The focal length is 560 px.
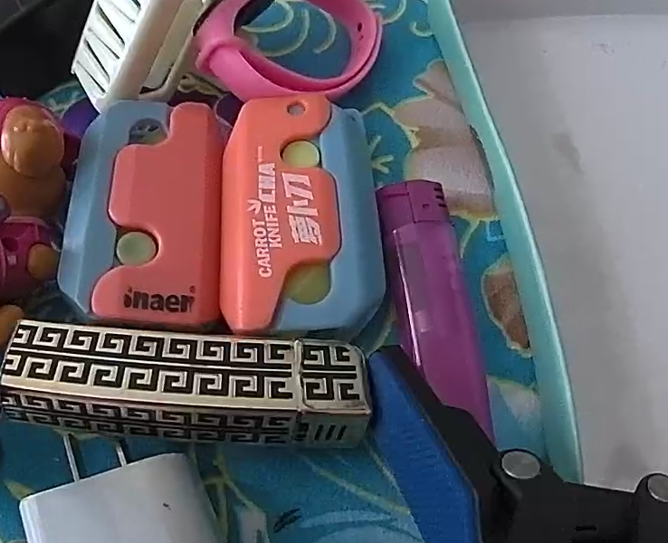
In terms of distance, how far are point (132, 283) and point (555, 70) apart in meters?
0.156

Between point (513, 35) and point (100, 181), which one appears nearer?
point (100, 181)

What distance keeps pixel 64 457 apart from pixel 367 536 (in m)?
0.079

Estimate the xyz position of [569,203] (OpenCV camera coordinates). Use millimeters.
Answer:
(73, -18, 157)

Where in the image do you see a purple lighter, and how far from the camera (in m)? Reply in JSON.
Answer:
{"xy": [439, 281], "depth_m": 0.142}

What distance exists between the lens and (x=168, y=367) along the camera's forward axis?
0.359ft

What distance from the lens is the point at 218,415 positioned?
10.7 centimetres

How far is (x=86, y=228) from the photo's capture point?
0.427 feet

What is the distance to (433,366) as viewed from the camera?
0.134 metres

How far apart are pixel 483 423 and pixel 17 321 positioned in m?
0.111

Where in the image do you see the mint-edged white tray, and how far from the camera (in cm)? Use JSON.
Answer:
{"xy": [471, 91], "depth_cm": 14.8}

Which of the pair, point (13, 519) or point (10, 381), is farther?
point (13, 519)

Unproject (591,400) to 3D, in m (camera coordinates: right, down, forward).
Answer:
(0.070, 0.035, 0.135)

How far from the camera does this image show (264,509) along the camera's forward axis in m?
0.126

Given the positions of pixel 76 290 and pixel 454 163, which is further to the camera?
pixel 454 163

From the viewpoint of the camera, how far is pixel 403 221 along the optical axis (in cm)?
14.8

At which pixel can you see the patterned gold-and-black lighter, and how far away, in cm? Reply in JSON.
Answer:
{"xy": [181, 381], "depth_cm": 10.8}

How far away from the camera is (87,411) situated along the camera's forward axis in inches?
4.04

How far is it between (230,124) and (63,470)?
11.1 cm

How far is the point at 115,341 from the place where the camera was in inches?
4.37
